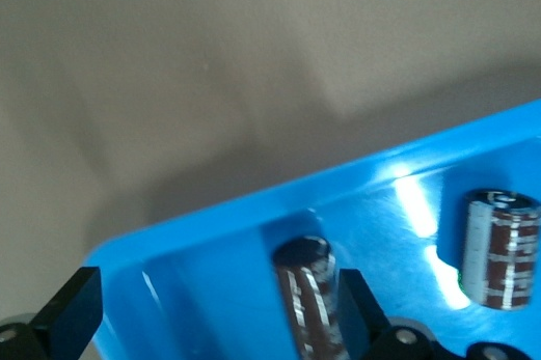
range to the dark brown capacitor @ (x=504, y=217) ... 17 cm.
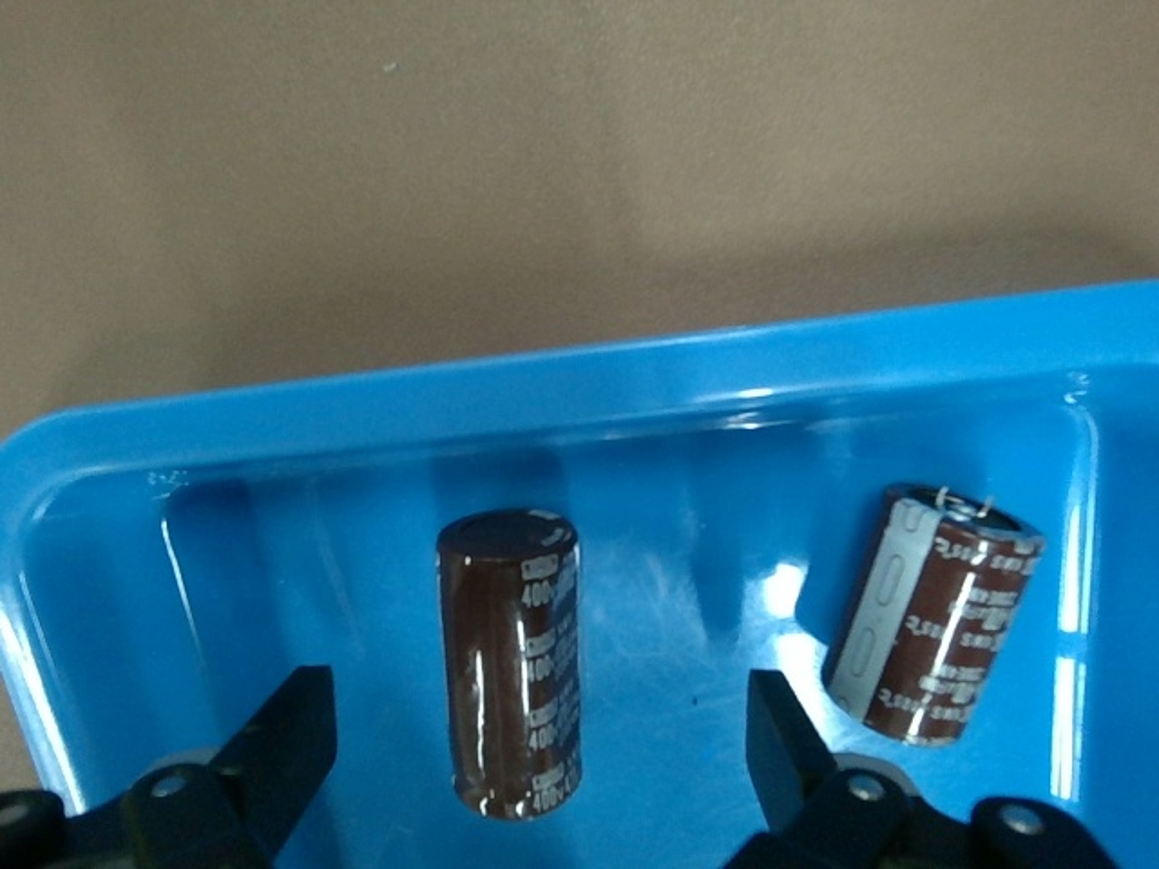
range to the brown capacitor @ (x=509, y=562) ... 13 cm.
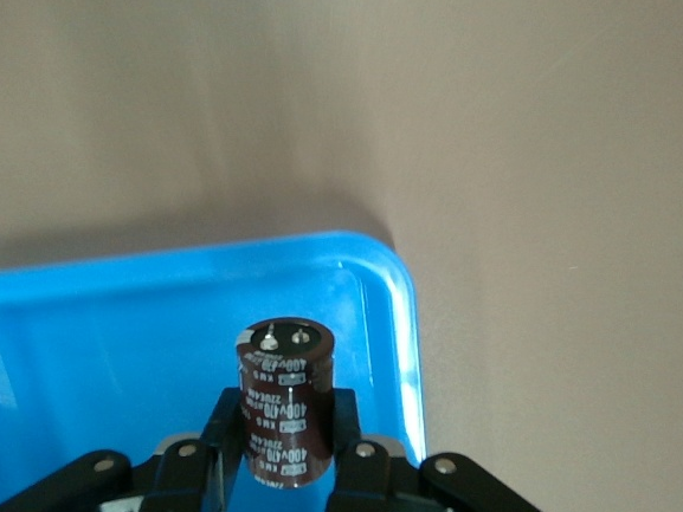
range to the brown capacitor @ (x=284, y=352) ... 13 cm.
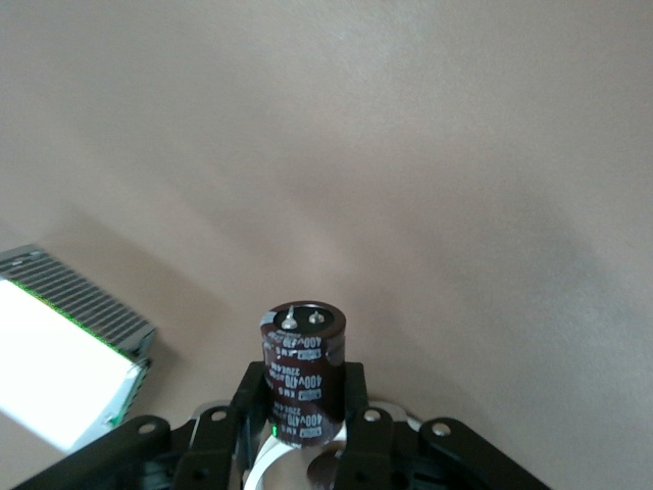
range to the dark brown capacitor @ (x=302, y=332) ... 13 cm.
